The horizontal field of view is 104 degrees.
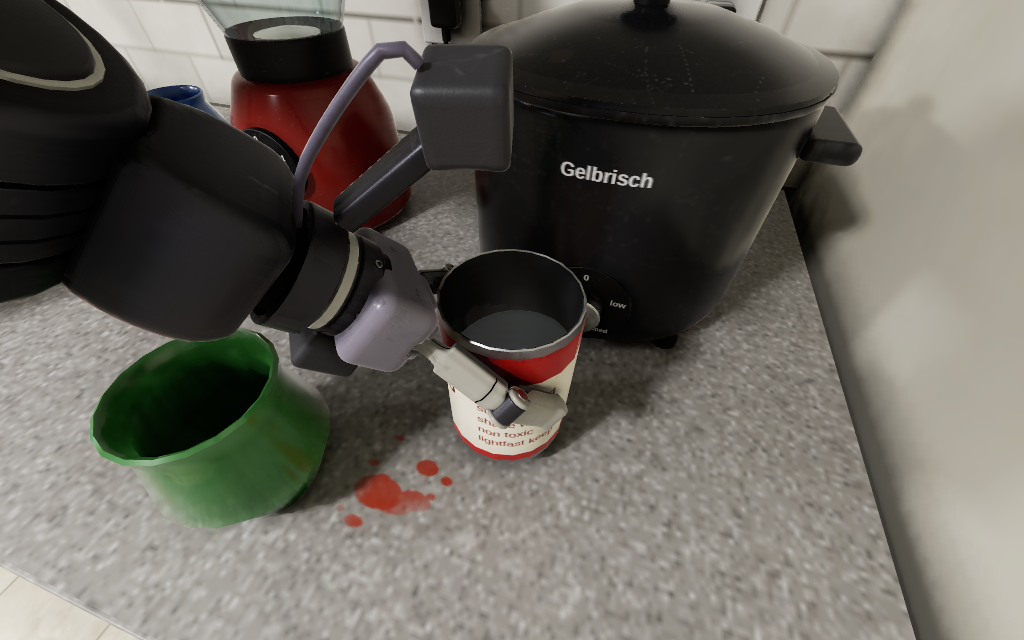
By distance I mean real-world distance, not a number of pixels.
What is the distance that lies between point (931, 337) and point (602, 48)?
286mm

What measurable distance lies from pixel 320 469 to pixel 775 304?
41.2cm

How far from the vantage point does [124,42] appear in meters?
0.714

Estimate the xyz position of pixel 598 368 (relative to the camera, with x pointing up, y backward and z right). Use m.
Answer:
(-0.040, -0.327, 0.071)

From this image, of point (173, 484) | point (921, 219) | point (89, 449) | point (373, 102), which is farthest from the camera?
point (373, 102)

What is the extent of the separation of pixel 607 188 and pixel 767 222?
35.3cm

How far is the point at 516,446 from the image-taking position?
0.235m

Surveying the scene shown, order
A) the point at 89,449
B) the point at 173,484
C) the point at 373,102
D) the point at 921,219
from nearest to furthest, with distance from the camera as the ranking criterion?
the point at 173,484 < the point at 89,449 < the point at 921,219 < the point at 373,102

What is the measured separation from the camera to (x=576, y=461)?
0.272 meters

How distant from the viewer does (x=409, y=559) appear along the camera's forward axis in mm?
231

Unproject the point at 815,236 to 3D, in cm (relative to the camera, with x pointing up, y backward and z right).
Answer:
(9.6, -46.1, 35.0)

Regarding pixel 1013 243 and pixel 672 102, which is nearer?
pixel 672 102

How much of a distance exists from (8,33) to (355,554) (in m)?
0.247

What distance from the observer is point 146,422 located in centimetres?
21.3

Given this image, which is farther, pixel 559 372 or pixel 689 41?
pixel 689 41

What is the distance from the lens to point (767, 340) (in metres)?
0.350

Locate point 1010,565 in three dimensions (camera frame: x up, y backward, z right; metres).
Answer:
(-0.118, -0.192, 0.239)

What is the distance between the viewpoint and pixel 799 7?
16.54 inches

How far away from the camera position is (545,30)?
0.249 meters

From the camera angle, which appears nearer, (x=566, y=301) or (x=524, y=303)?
(x=566, y=301)

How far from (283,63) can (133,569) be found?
0.381 metres

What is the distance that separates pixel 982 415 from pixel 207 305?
36.8 centimetres

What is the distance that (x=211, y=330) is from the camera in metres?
0.119
